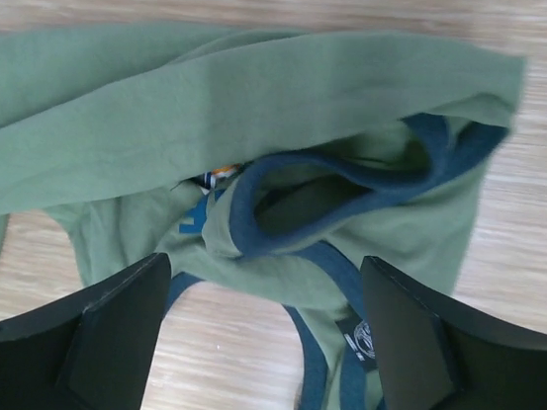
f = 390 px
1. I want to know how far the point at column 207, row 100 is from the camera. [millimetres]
188
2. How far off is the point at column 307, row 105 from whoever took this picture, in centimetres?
17.9
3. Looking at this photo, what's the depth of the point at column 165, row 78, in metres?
0.189
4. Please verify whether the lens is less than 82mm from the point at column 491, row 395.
yes
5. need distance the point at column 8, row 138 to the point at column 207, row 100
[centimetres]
11.0
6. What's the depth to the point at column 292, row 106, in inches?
7.1
